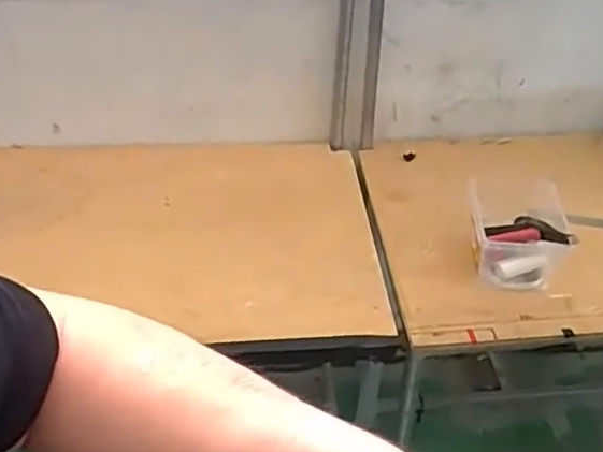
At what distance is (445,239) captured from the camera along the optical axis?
1.335 meters

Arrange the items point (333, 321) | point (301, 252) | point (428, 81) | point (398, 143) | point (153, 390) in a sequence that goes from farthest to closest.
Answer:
point (398, 143)
point (428, 81)
point (301, 252)
point (333, 321)
point (153, 390)

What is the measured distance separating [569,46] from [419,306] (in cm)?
76.4

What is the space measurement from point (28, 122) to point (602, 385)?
5.240 ft

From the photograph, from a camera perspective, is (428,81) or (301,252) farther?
(428,81)

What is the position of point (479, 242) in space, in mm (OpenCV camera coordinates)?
(316, 28, 1203)

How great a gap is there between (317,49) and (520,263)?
61.0cm

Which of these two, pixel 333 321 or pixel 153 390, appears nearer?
pixel 153 390

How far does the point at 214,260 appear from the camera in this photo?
1300mm

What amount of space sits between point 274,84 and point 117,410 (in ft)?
3.845

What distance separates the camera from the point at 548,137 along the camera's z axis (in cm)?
157.9

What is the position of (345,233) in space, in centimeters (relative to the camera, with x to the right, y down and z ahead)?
(8.9, 1.5, 137.3)

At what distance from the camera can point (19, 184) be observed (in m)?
1.446

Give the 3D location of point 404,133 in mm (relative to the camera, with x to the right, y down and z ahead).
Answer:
(245, -219, 1626)

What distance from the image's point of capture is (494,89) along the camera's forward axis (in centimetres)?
156.6

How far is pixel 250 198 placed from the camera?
1.400 metres

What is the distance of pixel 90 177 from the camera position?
54.05 inches

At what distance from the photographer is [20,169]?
4.719 feet

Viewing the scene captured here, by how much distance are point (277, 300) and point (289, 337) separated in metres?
0.082

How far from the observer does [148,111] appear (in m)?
1.467

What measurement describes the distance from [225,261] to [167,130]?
0.372 meters

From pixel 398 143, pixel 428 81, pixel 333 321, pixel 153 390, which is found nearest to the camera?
pixel 153 390

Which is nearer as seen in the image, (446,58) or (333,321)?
(333,321)
